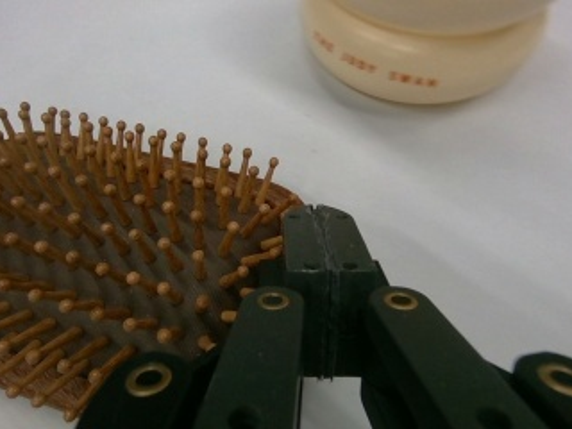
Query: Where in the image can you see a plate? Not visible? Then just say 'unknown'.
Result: unknown
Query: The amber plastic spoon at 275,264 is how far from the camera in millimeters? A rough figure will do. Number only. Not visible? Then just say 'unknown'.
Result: unknown
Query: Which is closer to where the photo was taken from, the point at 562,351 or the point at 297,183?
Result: point at 562,351
